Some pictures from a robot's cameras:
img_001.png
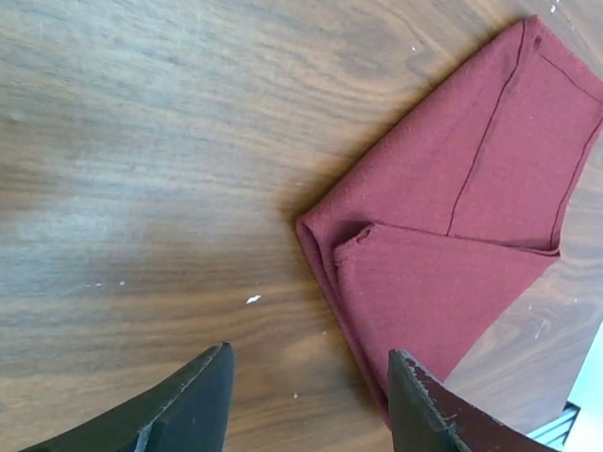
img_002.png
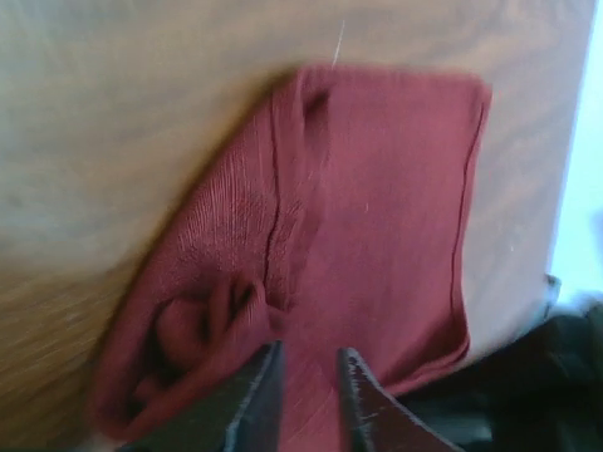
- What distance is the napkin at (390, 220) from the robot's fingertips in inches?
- Roughly 4.8 inches.
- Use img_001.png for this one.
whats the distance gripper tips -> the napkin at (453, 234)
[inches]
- Roughly 9.9 inches.
